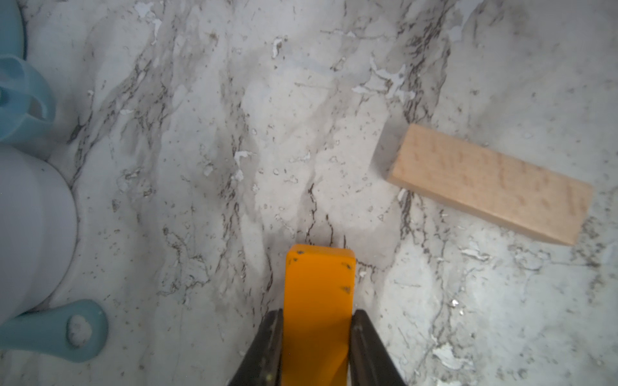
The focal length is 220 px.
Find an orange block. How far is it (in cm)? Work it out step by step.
Location: (320, 268)
Opposite edges: (283, 314), (351, 318)
Span in the image = √((351 − 283)² + (318 − 314)²) = 68 px
Actual span ≈ 2.4 cm
Distance from the camera = focal length × actual span ÷ span in the image = 220 × 2.4 ÷ 68 = 7.8 cm
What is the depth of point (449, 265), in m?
0.107
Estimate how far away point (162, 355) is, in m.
0.119
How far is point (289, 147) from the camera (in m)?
0.120
